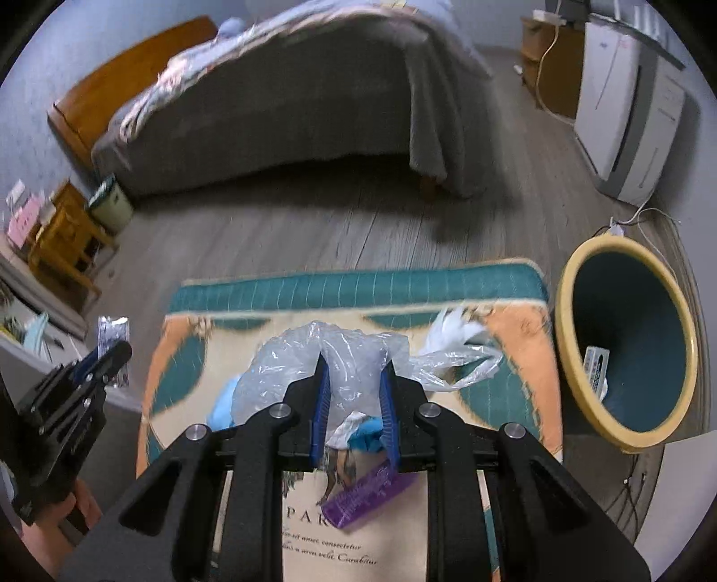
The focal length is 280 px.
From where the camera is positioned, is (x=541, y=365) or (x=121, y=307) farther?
(x=121, y=307)

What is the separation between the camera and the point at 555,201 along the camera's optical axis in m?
0.598

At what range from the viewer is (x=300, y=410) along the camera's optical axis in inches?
3.03

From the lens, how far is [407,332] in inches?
10.56

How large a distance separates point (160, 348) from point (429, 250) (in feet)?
1.835

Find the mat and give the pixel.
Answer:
(516, 358)

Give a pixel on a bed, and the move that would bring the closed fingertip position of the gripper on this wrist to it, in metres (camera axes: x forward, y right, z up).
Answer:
[277,93], offset (0.391, -0.187, 0.519)

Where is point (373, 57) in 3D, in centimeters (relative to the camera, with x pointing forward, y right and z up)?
(39.1, 3.6, 46.1)

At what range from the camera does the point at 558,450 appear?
0.557 feet

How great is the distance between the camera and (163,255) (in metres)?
0.838

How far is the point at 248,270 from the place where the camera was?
688 millimetres

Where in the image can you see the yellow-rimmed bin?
(628, 340)

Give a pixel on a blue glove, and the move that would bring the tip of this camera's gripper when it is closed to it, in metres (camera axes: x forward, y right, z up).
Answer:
(362, 436), offset (0.076, 0.006, -0.082)

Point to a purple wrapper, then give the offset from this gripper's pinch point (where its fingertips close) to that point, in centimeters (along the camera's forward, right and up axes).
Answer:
(367, 493), offset (5.0, 0.9, -12.5)

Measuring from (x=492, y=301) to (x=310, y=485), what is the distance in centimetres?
25.6

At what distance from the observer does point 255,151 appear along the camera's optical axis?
27.47 inches

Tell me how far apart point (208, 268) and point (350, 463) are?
0.706 meters

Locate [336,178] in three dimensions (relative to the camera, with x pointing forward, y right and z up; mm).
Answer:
(803, -57, 355)

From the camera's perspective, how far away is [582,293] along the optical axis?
0.300 m

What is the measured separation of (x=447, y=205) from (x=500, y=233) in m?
0.156

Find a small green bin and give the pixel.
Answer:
[110, 202]

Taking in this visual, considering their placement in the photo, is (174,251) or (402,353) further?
(174,251)
